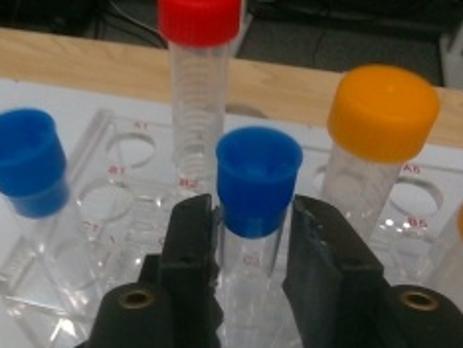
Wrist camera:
The width of the orange-capped tube at (x=386, y=103) is 0.7 inches.
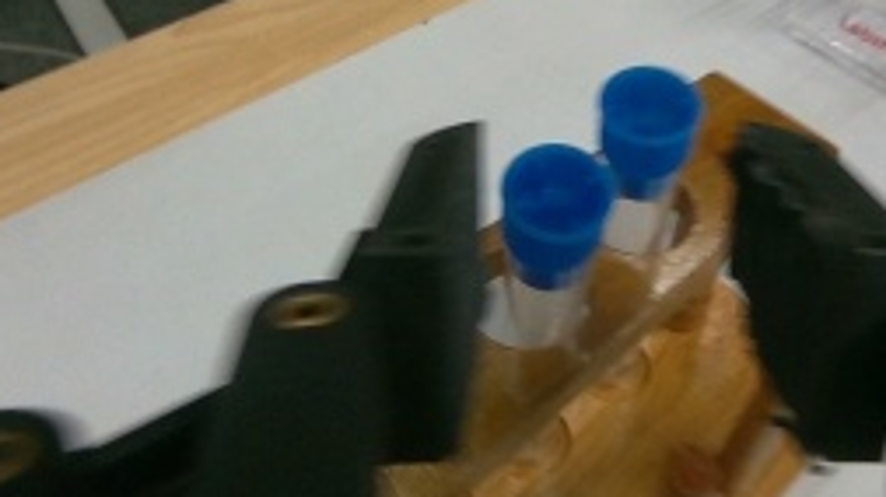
The width of the blue cap at (x=558, y=180) is 0.5 inches.
